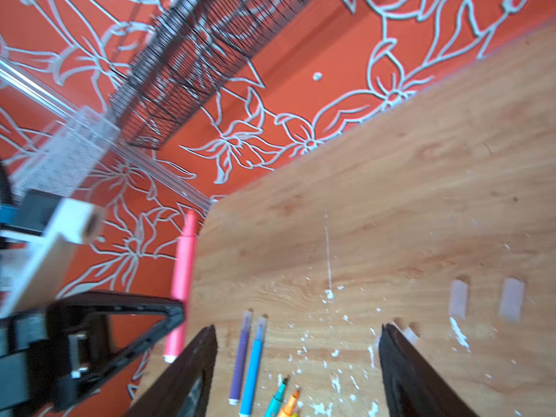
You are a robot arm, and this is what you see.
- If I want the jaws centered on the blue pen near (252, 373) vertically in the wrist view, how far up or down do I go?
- 32 centimeters down.
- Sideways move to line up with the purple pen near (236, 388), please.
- 10 centimeters to the left.
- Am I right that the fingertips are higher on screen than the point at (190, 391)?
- Yes.
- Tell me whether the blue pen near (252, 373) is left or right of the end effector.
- Left.
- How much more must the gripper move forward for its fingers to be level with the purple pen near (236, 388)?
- Approximately 16 centimeters.
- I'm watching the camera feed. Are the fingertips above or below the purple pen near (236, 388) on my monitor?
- Above.
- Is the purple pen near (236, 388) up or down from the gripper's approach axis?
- Down.
